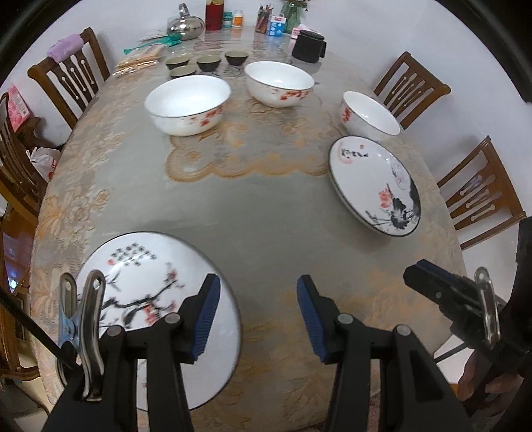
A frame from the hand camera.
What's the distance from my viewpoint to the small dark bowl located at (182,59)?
about 34.4 cm

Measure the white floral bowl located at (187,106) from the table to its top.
about 6.3 cm

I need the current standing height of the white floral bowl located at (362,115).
about 6.4 cm

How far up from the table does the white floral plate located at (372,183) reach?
about 2.7 cm

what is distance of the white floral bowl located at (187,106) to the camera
about 27.7 cm

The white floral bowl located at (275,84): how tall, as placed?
about 6.4 cm

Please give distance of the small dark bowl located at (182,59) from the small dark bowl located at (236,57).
about 13.4 cm

